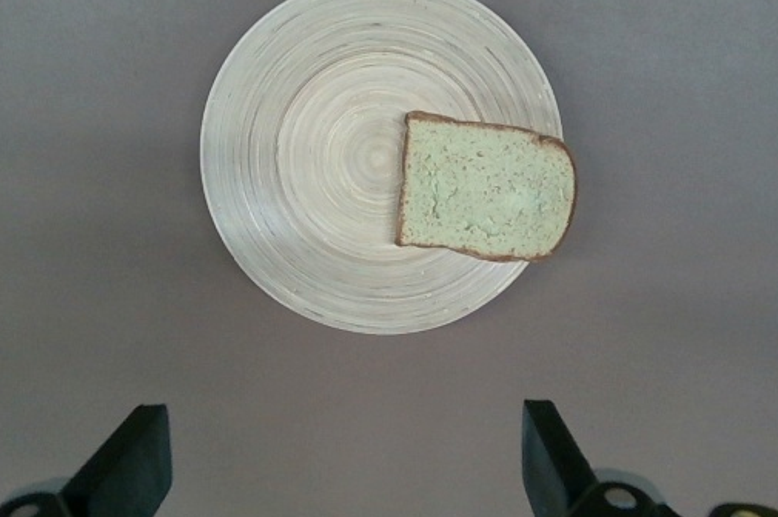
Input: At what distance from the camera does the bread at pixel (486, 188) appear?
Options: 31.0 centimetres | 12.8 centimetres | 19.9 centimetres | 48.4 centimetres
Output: 48.4 centimetres
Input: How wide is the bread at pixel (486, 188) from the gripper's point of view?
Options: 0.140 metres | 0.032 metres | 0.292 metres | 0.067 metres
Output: 0.140 metres
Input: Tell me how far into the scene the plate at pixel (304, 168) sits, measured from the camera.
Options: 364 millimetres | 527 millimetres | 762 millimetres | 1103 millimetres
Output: 527 millimetres
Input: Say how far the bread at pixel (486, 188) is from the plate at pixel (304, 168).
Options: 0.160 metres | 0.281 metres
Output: 0.160 metres
